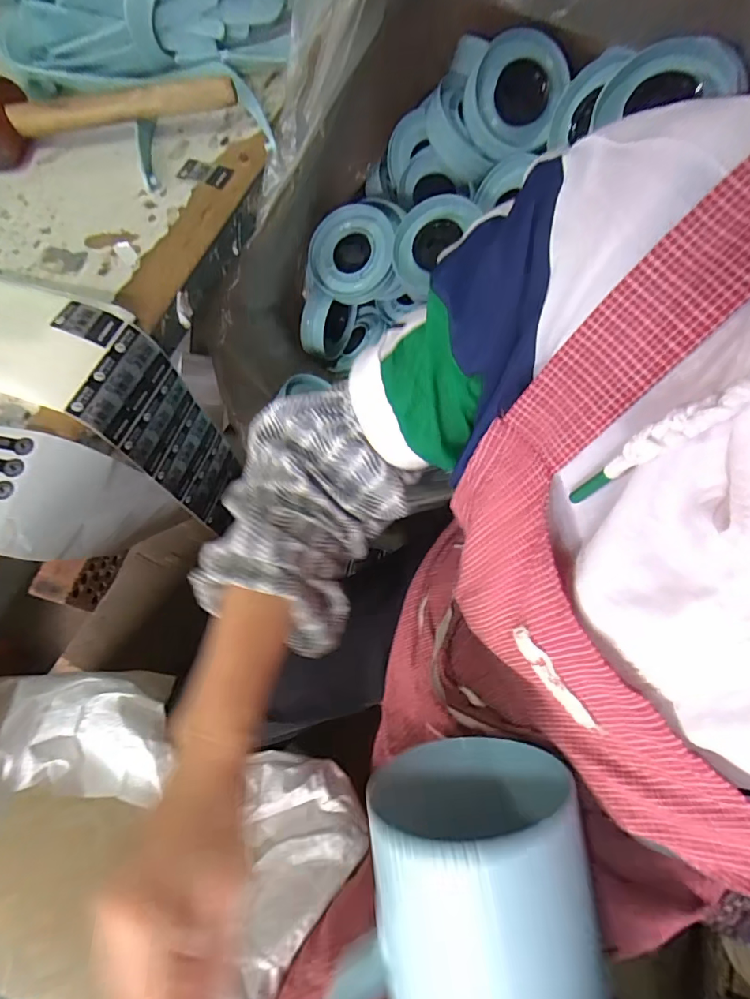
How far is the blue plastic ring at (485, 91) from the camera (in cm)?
61.4
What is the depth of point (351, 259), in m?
0.705
